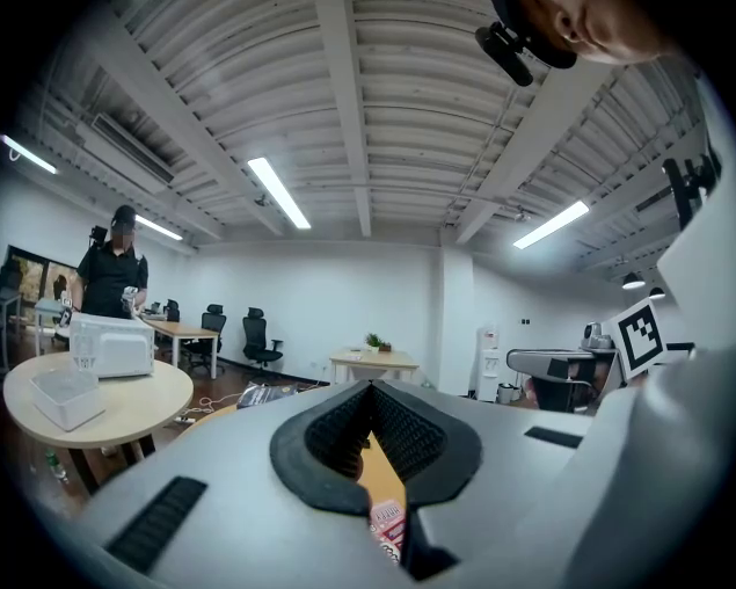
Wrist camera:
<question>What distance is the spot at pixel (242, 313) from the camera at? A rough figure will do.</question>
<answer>3.0 m</answer>
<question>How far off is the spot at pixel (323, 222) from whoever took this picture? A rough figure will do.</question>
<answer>3.1 m</answer>
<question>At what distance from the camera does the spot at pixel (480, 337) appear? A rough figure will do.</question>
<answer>2.7 m</answer>
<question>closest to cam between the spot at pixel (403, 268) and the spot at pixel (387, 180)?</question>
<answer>the spot at pixel (387, 180)</answer>
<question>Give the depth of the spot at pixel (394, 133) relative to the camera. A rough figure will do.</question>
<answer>1.4 m</answer>
